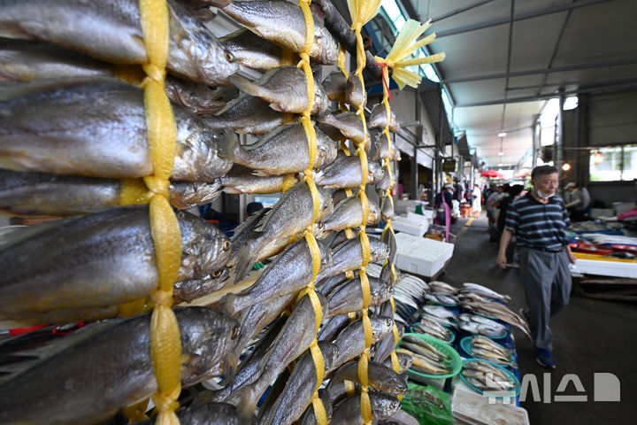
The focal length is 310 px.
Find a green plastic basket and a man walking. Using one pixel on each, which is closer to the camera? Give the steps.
Green plastic basket: at (443, 350), depth ≈ 205.2 cm
Man walking: at (541, 254), depth ≈ 249.2 cm
Depths: 205.2 < 249.2
Closer: green plastic basket
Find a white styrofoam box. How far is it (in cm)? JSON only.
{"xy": [421, 254], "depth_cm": 309.6}
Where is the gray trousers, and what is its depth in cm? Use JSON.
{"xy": [544, 289], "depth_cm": 247.9}
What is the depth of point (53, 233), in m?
0.718
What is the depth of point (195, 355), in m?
0.785
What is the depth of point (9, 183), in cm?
72.4
